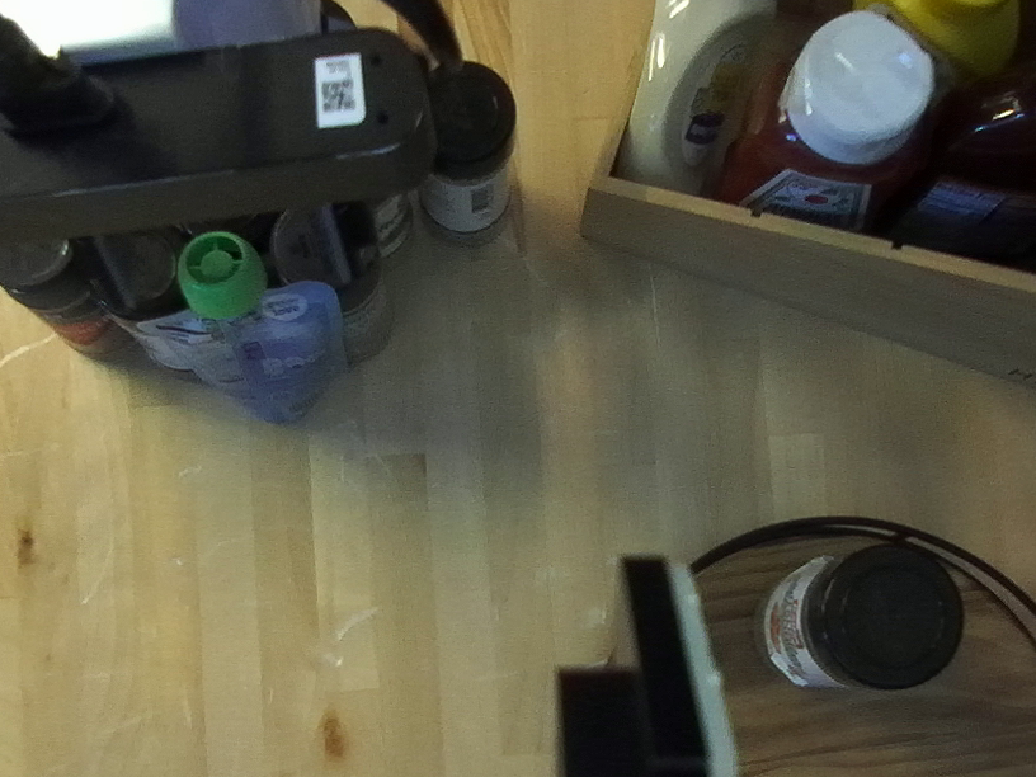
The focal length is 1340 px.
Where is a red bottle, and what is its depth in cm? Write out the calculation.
Pixel: (823, 158)
Opposite edges: (801, 218), (883, 16)
Size in the image = sqrt((883 - 801)^2 + (218 - 16)^2) = 218 px
Real size: about 9.3 cm
Depth = focal length * real size / size in the image = 1340 * 9.3 / 218 = 57.2 cm
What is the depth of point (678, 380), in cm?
65.6
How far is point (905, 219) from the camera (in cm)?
59.6
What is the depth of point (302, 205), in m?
0.358
